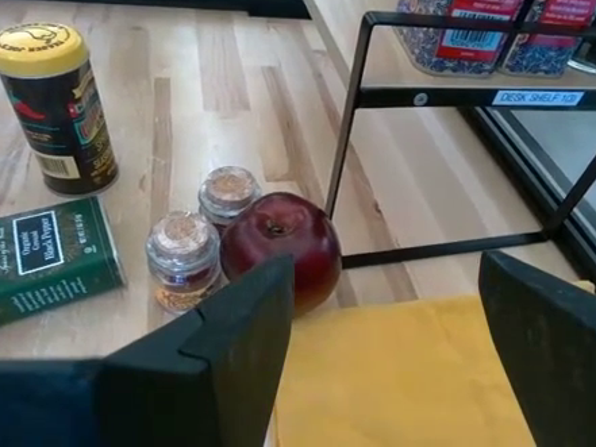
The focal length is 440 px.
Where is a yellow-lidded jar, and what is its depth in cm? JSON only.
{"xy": [41, 56], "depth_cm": 24.5}
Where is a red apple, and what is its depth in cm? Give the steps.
Location: (284, 226)
Endpoints: (233, 220), (336, 277)
Apparent span = √((336 − 233)² + (277 − 220)²) = 118 px
Physical span ≈ 6.5 cm
Distance from the camera = focal length × physical span / apparent span = 440 × 6.5 / 118 = 24.2 cm
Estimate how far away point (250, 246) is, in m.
0.23
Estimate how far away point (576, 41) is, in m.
0.23
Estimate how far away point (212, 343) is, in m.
0.06
